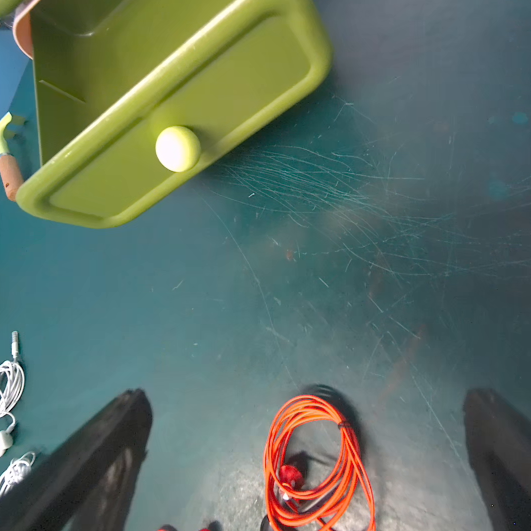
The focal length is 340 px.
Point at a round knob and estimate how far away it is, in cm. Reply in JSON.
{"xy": [179, 145], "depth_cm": 18.7}
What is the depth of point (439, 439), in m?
0.178
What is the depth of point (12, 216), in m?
0.491
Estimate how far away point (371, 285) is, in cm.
21.9
